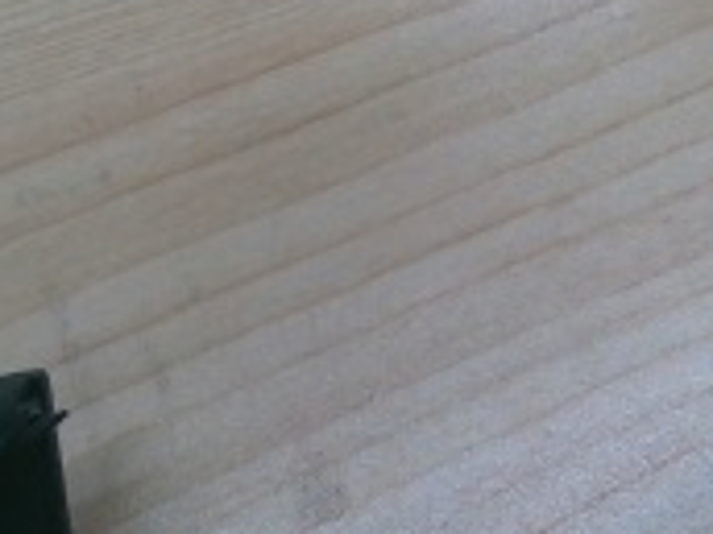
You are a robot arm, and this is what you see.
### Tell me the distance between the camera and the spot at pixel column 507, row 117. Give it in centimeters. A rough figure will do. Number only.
13

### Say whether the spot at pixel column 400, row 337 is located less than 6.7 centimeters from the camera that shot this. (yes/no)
no

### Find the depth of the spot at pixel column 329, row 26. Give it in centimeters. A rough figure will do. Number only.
14

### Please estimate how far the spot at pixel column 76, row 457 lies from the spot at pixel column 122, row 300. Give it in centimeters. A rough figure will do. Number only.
2

